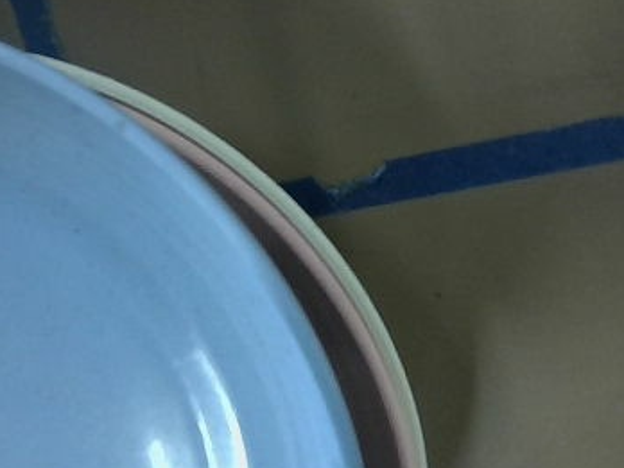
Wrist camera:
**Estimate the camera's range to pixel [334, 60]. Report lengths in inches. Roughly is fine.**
Somewhere near 7 in.

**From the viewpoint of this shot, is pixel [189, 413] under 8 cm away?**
no

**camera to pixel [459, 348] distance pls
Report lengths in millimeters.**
About 198 mm from the camera.

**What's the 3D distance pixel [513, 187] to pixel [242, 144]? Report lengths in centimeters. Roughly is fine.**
Somewhere around 6 cm.

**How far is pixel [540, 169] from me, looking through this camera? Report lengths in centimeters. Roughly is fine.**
The camera is 18 cm from pixel [540, 169].

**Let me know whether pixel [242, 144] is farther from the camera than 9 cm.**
yes

